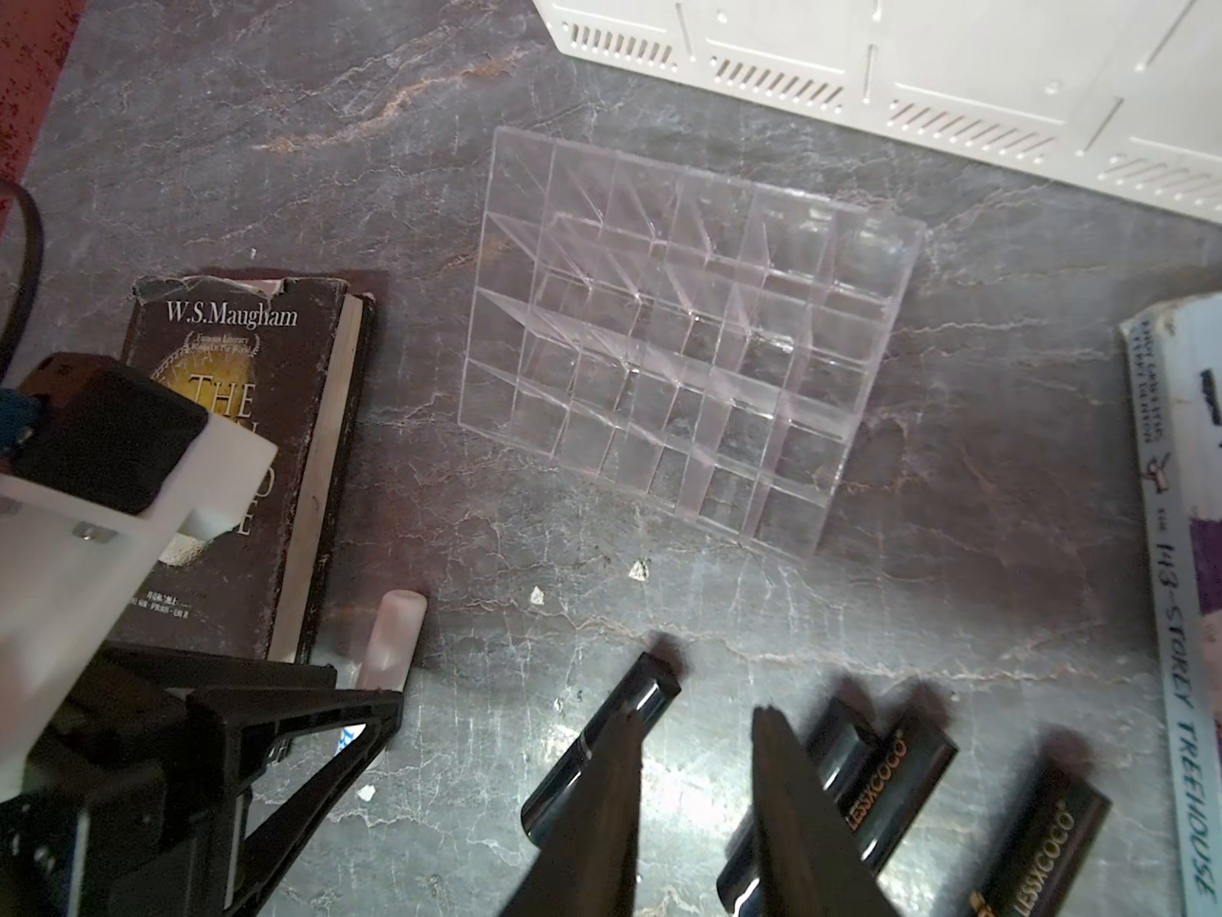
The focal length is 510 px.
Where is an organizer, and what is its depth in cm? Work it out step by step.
Pixel: (685, 300)
Opposite edges: (474, 296), (868, 392)
Size in the image = sqrt((868 - 474)^2 + (392 - 296)^2) = 406 px
Physical size ≈ 19.2 cm
Depth = focal length * physical size / size in the image = 510 * 19.2 / 406 = 24.1 cm
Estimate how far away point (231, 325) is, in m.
0.267
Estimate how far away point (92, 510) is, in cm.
12.1
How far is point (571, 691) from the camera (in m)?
0.218
